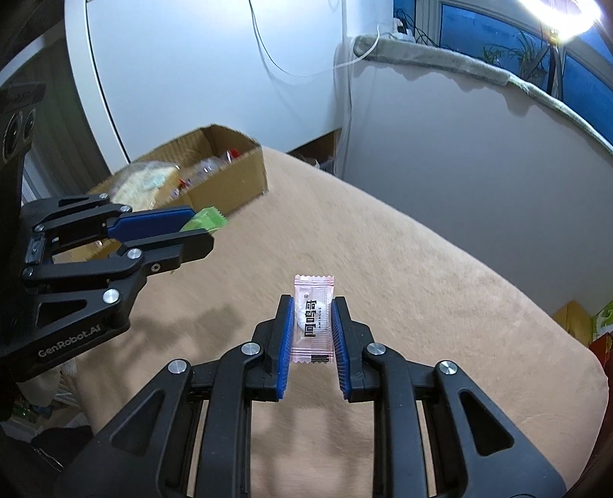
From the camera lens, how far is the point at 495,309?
17.4 cm

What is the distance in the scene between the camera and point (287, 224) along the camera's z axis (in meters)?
0.259

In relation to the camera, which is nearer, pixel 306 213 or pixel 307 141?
pixel 306 213

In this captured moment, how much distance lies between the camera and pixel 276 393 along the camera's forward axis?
6.6cm

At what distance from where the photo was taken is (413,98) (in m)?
0.488

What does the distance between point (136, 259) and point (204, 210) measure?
6.3 centimetres

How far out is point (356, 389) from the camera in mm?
64

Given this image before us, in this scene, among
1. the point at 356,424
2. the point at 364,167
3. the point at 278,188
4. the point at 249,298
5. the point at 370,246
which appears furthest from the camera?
the point at 364,167

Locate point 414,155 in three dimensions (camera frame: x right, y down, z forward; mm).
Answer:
(310, -266, 597)

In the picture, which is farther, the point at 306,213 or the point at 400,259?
the point at 306,213

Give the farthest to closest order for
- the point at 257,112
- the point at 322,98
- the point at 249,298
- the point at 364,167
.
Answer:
the point at 364,167 → the point at 322,98 → the point at 257,112 → the point at 249,298

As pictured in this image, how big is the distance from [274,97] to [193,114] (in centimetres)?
20.9

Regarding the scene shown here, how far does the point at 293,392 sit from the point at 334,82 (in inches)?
29.11

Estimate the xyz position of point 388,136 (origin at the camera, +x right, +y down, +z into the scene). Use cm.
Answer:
(24.2, -33.1, 62.4)

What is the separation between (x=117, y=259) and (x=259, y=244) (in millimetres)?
161

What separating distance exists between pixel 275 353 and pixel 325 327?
1.78 inches

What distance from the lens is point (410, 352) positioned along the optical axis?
164 mm

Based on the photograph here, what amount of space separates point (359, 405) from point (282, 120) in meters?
0.605

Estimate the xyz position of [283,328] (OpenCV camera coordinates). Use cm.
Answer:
(-0.9, 3.3, 9.6)

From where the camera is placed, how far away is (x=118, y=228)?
0.114 metres

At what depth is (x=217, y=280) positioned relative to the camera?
0.714 feet

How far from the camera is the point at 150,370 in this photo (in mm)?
156

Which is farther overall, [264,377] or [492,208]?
[492,208]
